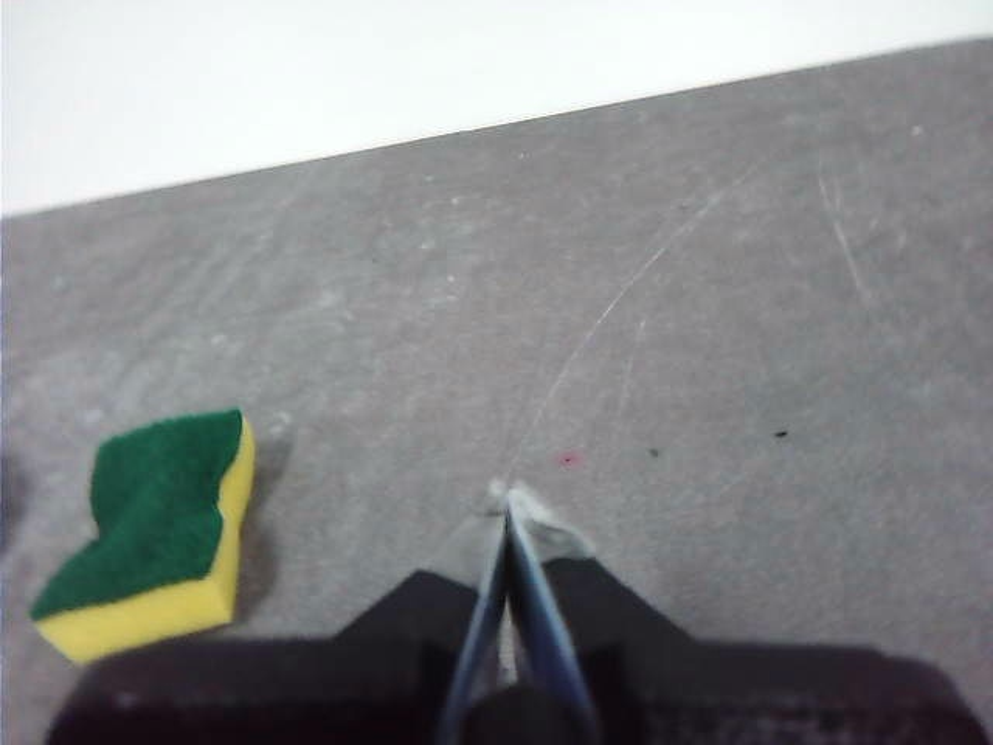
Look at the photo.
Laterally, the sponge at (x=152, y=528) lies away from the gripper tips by 139 mm left.
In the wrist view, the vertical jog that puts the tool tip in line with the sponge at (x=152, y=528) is 85 mm down.
